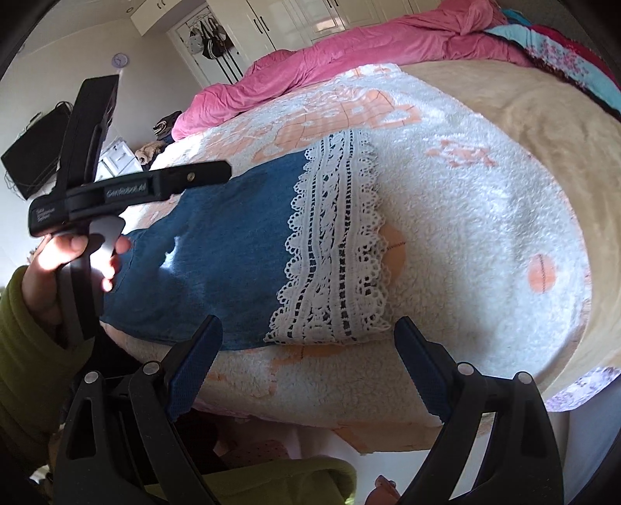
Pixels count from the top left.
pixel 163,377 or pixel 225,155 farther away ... Pixel 225,155
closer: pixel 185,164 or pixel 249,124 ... Pixel 185,164
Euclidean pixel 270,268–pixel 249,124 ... 542 millimeters
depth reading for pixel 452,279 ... 113 millimeters
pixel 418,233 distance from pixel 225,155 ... 431 millimeters
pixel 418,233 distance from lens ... 136 millimeters
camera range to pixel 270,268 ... 169 millimeters
